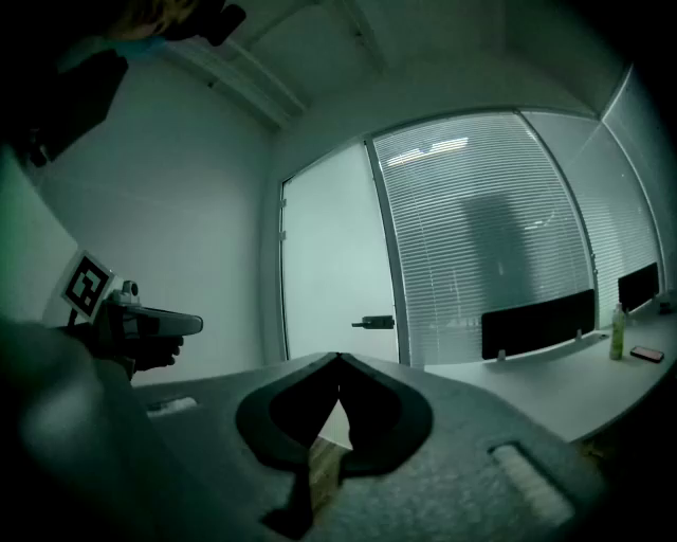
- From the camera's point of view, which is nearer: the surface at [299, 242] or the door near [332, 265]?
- The door near [332, 265].
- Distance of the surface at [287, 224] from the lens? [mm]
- 1321 millimetres.
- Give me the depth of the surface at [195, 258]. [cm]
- 94.0 centimetres.
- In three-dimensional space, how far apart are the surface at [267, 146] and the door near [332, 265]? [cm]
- 182.5 centimetres.
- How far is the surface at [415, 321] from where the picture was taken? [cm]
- 76.3 centimetres.
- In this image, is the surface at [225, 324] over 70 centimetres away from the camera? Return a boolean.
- True
